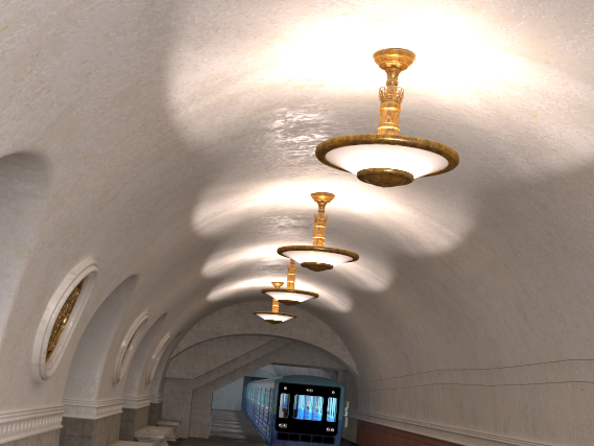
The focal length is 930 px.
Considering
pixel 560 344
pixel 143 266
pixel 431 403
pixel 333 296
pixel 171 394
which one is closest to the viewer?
pixel 560 344

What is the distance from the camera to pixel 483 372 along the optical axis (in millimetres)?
13286

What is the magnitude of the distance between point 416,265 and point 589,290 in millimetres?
4735

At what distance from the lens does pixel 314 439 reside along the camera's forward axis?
27793 millimetres

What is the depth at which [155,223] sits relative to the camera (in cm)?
978

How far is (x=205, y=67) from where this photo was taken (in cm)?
617

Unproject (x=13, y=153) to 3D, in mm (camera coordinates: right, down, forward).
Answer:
(-1567, -385, 5119)

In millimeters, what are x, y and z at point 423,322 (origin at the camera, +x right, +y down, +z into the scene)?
(2142, 1684, 15663)

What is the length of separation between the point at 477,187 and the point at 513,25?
3.43 m

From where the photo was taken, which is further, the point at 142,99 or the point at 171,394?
the point at 171,394

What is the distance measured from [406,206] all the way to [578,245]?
9.35 feet

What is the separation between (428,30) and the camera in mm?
6212

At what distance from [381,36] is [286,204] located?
578cm

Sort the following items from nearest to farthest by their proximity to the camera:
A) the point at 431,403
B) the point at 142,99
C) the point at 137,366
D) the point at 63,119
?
the point at 63,119 → the point at 142,99 → the point at 431,403 → the point at 137,366

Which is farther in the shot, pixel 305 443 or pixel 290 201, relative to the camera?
pixel 305 443

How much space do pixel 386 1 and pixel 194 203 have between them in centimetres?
480

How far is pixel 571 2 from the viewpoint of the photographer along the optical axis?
542cm

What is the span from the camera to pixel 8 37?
4093mm

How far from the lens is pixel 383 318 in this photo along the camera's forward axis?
18.4 metres

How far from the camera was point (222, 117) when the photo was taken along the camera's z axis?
748 centimetres

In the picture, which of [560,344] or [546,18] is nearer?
[546,18]

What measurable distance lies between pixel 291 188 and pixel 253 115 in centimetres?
337

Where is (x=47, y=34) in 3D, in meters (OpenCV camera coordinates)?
(-1.17, -0.88, 4.37)
